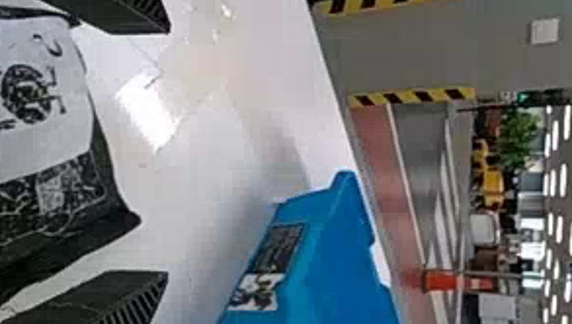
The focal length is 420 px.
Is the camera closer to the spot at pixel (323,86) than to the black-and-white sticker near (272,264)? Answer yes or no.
No.
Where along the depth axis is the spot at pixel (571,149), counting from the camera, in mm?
7385 mm.
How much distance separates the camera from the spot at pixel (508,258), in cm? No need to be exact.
733 cm.
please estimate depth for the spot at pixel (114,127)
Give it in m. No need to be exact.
0.27 m.
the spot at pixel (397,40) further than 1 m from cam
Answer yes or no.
Yes.
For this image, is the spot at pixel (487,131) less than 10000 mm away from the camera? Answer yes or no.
Yes.
